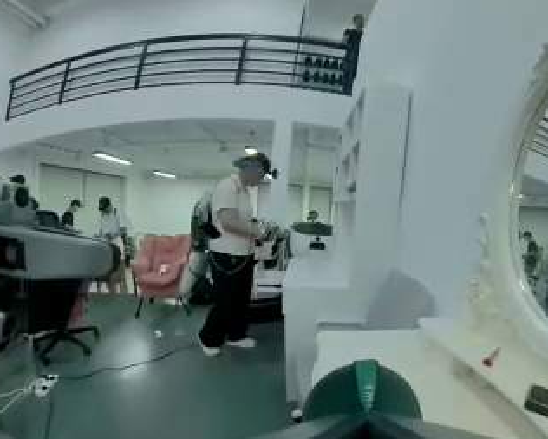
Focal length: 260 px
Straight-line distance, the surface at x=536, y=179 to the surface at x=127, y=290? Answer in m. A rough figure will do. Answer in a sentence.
The surface at x=536, y=179 and the surface at x=127, y=290 are 4.4 m apart.
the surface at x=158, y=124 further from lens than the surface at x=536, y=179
yep
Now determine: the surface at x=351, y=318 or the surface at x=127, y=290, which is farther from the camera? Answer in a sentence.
Of the surface at x=351, y=318 and the surface at x=127, y=290, the more remote from the camera is the surface at x=127, y=290.
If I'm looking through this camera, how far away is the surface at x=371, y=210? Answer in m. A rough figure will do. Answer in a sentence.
In this image, the depth of the surface at x=371, y=210 is roughly 1.3 m.
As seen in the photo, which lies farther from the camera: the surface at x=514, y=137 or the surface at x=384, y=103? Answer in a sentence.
Of the pair the surface at x=514, y=137 and the surface at x=384, y=103, the one farther out is the surface at x=384, y=103.
